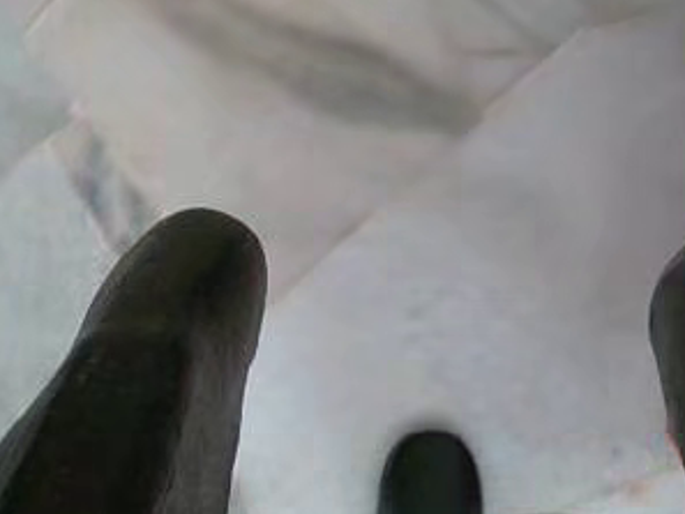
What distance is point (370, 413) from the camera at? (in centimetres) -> about 66.9 centimetres
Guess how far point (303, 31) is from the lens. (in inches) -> about 27.7 inches
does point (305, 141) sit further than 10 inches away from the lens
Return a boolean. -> true
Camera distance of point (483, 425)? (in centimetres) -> about 66.4 centimetres
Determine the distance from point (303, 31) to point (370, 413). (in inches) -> about 11.3 inches
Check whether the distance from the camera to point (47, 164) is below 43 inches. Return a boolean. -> true
